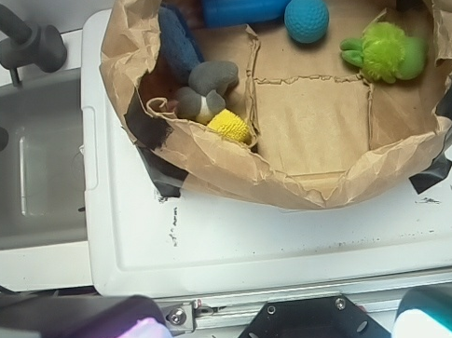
[INFO] less depth (the grey sink-like basin vs the green animal): The green animal.
[INFO] the green animal width (real): 6.5 cm.
